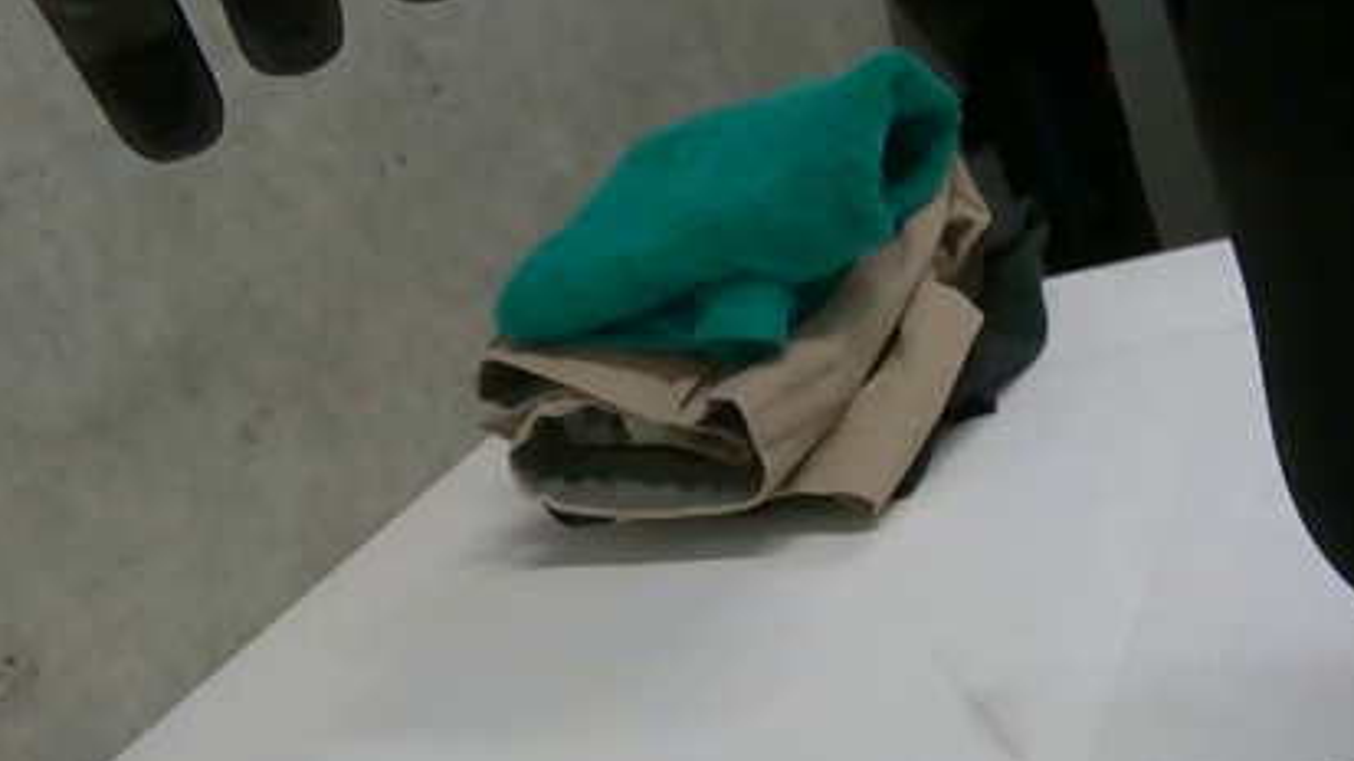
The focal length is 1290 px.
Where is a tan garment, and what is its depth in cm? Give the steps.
Pixel: (621, 437)
Opposite edges: (526, 487), (979, 316)
Size in the image = sqrt((979 - 526)**2 + (487 - 316)**2) = 484 px
Physical size ~ 23.4 cm
Depth = focal length * physical size / size in the image = 1290 * 23.4 / 484 = 62.4 cm
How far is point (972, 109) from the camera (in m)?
1.908
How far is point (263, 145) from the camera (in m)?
0.842
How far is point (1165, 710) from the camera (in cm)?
38.3
